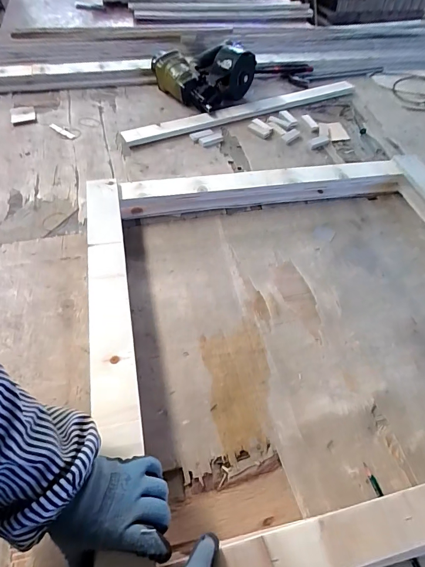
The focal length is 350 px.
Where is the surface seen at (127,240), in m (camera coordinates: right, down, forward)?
(-0.175, -0.089, 0.726)

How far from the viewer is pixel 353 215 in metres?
0.757

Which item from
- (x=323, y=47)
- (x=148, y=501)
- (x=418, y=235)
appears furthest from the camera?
(x=323, y=47)

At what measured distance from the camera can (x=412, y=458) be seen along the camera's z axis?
487mm

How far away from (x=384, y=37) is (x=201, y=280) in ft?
3.528

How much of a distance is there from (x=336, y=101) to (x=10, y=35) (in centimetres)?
132.6

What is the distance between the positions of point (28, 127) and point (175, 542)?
103.6 centimetres

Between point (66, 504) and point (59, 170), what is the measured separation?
0.768 m

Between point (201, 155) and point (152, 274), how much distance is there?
375 mm

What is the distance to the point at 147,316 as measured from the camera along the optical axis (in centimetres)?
60.6

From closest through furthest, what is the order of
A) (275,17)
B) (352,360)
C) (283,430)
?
(283,430), (352,360), (275,17)

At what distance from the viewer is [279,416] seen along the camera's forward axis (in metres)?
0.512

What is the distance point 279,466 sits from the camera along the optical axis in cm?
47.5

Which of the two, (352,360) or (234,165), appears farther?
(234,165)

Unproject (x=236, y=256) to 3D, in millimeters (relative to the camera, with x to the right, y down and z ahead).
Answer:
(47, -53, 696)

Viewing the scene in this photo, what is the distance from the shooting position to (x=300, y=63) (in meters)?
1.089

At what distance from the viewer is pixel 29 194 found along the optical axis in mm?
809

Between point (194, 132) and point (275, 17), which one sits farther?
point (275, 17)

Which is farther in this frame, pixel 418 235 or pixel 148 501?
pixel 418 235

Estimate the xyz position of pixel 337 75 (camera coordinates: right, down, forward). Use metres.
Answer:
(0.400, -0.664, 1.122)

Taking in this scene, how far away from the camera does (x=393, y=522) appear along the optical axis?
397mm

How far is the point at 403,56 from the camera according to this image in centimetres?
114.6

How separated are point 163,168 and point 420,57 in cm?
94.6
